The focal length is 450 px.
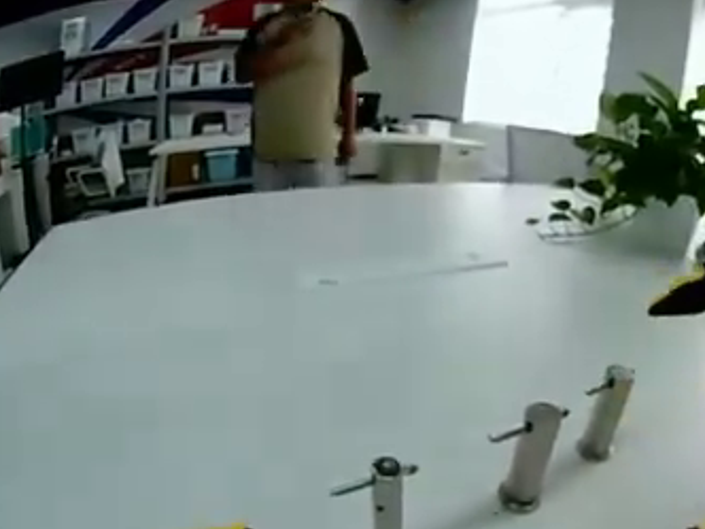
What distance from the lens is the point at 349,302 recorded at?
0.476 meters

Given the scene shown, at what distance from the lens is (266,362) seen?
1.193 ft

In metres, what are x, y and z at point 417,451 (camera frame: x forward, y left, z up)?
(0.262, -0.038, -0.116)

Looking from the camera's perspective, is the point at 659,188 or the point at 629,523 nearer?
the point at 629,523

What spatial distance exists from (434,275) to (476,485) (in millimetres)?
346

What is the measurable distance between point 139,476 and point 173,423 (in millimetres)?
54

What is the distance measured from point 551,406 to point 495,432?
87mm

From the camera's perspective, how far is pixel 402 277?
547 millimetres

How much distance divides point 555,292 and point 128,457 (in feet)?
1.600

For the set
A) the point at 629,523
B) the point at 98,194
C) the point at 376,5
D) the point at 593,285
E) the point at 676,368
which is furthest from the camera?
the point at 376,5

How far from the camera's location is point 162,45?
4323 mm

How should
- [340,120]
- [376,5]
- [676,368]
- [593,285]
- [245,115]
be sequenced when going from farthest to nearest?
1. [376,5]
2. [245,115]
3. [340,120]
4. [593,285]
5. [676,368]

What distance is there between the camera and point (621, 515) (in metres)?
0.195

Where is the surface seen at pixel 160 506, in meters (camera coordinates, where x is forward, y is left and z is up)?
(0.218, 0.120, -0.130)

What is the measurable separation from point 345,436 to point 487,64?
4.434 m

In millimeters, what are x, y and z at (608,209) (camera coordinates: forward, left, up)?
(715, -451, 114)

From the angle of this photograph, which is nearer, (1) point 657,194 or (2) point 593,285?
(2) point 593,285

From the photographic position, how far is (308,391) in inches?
12.85

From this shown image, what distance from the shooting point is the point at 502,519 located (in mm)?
206

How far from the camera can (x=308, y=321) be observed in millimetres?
435

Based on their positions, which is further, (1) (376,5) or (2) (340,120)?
(1) (376,5)

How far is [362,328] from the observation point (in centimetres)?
42.1

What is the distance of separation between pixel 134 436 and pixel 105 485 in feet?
0.156
